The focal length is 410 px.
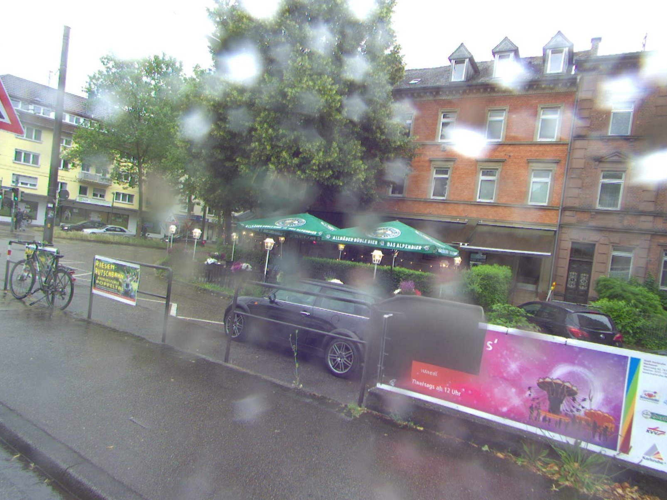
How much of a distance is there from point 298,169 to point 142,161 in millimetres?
28069

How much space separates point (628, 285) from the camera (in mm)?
18855

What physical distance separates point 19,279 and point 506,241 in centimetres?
2064

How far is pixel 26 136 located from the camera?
14.3ft

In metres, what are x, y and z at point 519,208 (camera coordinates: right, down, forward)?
(10.49, -2.27, 23.22)

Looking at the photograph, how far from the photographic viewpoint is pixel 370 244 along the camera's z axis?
13.7m

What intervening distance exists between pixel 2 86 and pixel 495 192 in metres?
23.7

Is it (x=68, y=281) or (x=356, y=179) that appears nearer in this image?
(x=68, y=281)

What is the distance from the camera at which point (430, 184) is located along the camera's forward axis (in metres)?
25.8

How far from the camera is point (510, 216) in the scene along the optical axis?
23466 mm

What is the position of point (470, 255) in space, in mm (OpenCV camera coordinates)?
(8158, 317, 24561)

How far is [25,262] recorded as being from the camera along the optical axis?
25.0 feet

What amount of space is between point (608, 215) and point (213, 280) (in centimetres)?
1985

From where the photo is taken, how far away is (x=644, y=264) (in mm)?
20214

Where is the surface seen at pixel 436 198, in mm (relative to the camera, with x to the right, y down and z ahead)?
(6412, -3069, 25758)

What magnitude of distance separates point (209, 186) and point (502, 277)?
47.5 ft

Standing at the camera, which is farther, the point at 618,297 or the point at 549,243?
the point at 549,243

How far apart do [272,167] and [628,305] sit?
14.9 m

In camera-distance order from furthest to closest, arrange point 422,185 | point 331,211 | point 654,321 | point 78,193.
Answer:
point 78,193 > point 331,211 > point 422,185 > point 654,321

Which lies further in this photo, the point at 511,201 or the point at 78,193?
the point at 78,193

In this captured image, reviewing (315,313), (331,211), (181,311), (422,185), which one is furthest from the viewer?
(331,211)

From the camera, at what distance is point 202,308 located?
1148cm

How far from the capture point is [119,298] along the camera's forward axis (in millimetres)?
6443
